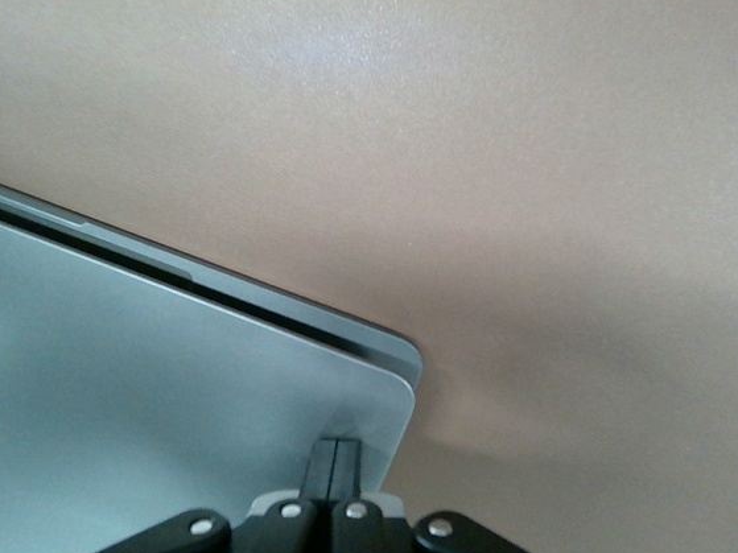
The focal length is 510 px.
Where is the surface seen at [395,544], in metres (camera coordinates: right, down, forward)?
(0.006, 0.059, 0.110)

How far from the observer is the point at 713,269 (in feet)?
0.530

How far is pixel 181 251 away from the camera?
181 millimetres

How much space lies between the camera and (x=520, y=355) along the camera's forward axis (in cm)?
17.5

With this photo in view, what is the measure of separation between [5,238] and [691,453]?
9.45 inches

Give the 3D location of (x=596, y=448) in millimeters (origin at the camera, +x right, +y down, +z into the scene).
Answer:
(81, 61, 178)

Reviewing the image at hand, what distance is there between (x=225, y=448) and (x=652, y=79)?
179 mm

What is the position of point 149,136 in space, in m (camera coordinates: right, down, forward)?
(-0.074, -0.047, 0.173)

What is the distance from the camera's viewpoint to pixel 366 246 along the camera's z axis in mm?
173

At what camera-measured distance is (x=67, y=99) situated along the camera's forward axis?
174 millimetres

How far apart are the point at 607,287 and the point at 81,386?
179 millimetres

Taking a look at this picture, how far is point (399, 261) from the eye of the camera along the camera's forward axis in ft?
0.566

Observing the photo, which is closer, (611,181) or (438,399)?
(611,181)

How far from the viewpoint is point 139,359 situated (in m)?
0.167

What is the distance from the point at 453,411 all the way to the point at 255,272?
0.086m

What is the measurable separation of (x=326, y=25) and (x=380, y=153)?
0.042m

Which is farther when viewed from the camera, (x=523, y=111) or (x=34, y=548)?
(x=34, y=548)

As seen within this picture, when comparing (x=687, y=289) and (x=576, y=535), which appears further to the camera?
(x=576, y=535)

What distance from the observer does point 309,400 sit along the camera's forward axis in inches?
6.40

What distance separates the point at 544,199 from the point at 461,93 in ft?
0.140

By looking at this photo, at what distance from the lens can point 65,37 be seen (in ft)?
0.557
